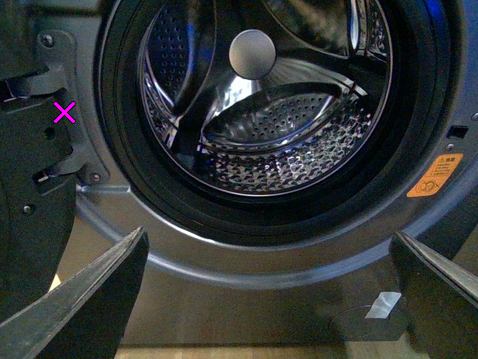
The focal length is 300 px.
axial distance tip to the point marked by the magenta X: 8.7 inches.
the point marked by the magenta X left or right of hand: Left.
